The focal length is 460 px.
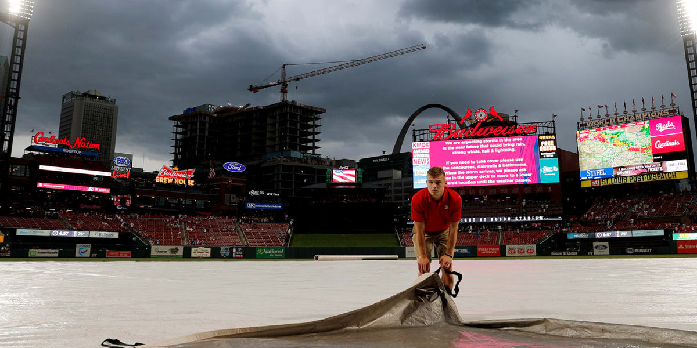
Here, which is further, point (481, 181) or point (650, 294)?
point (481, 181)

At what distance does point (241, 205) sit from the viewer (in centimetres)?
7950

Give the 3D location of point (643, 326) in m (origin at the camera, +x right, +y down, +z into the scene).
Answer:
(3.19, 1.65, 4.96)

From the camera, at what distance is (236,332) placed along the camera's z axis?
455 cm

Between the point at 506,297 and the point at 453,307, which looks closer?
the point at 453,307

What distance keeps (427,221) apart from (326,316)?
230 centimetres

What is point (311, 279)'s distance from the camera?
1568 centimetres

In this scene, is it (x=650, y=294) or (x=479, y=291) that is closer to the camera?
(x=650, y=294)

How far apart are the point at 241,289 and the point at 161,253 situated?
120 feet

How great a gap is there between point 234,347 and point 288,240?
6251 cm

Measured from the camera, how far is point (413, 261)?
3728cm

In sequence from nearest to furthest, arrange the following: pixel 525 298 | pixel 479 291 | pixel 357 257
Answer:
pixel 525 298 < pixel 479 291 < pixel 357 257

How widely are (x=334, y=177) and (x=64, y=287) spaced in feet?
212

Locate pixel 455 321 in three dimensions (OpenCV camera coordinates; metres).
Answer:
(1.20, 1.65, 5.19)

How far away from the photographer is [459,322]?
5159 mm

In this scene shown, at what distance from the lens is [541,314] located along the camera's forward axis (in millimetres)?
6676

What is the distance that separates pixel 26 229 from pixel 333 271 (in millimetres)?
40285

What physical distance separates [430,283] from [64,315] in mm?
5234

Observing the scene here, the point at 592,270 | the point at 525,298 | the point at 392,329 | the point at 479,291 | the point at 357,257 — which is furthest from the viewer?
the point at 357,257

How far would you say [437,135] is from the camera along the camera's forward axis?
57.9 meters

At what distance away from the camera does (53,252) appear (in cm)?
4039

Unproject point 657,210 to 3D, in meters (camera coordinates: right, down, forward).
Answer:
(34.59, 4.12, 51.07)

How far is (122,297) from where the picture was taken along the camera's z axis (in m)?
9.65
